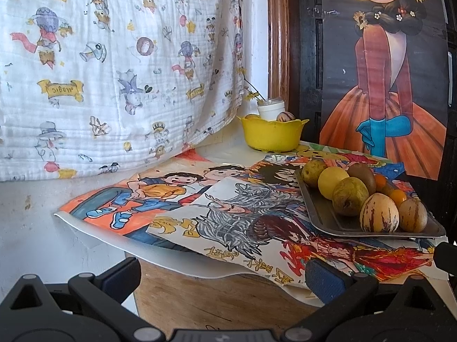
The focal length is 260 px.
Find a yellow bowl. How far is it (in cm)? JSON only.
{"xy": [264, 135], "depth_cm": 70.0}
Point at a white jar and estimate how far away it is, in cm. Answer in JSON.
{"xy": [270, 109], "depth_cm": 69.2}
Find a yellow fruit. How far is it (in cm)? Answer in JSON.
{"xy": [331, 174], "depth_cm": 37.8}
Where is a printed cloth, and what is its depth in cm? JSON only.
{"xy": [78, 66], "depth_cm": 27.7}
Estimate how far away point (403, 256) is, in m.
0.23
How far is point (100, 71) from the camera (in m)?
0.31
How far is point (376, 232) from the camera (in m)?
0.26
